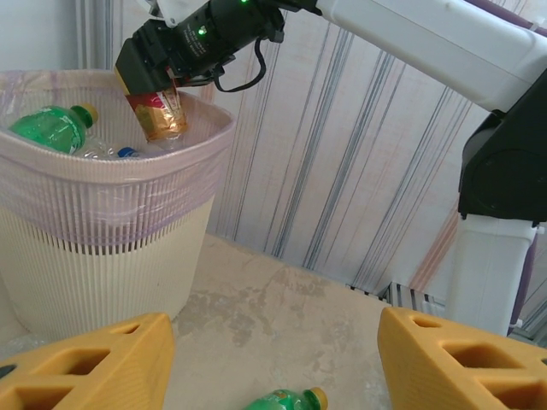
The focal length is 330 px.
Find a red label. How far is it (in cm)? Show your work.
Location: (161, 115)
Opposite edges: (138, 120), (182, 106)
Size in the image = sqrt((182 - 138)**2 + (120 - 106)**2) = 46 px
Actual size ~ 5.8 cm
Depth = focal length * actual size / size in the image = 330 * 5.8 / 46 = 41.6 cm
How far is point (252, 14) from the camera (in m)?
0.32
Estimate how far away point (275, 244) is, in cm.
75.1
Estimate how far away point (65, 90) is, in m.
0.43
